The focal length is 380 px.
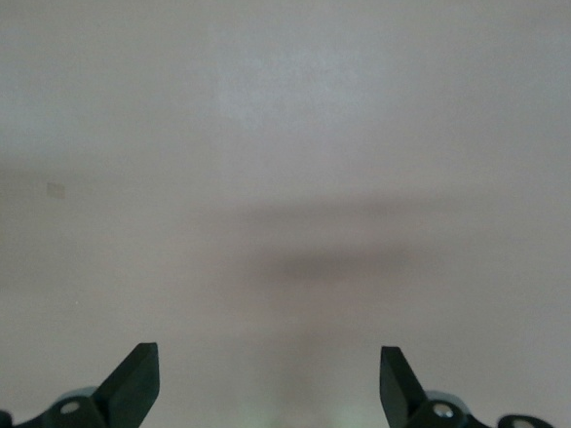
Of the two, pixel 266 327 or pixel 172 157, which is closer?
pixel 172 157

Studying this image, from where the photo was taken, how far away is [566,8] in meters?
0.508

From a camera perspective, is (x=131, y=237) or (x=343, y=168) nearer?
(x=343, y=168)

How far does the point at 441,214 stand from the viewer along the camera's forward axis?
579mm

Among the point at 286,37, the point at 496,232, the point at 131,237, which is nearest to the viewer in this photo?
the point at 286,37

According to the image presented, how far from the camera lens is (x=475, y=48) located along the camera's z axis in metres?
0.526

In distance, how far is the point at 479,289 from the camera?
23.58 inches

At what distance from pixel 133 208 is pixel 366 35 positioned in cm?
44.3

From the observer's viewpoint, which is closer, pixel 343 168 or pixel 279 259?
pixel 343 168

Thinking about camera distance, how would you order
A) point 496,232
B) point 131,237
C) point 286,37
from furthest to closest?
point 131,237 > point 496,232 > point 286,37

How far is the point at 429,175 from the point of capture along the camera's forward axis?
1.862 feet

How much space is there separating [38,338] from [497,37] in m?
0.886

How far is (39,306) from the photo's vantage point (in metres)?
0.659

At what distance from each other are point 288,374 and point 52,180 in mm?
507

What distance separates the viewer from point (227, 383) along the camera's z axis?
26.23 inches

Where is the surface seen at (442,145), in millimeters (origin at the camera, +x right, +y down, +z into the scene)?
(236, -102, 557)

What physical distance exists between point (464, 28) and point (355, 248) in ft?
1.166

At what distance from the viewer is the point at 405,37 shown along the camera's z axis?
1.739 feet

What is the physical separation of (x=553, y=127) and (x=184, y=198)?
569mm

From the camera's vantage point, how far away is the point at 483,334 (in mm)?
615

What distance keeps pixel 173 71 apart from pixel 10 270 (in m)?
0.438

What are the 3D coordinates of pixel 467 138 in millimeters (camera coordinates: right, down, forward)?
(272, -112, 553)

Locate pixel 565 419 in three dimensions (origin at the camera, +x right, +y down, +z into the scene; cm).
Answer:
(49.1, 36.0, 63.7)
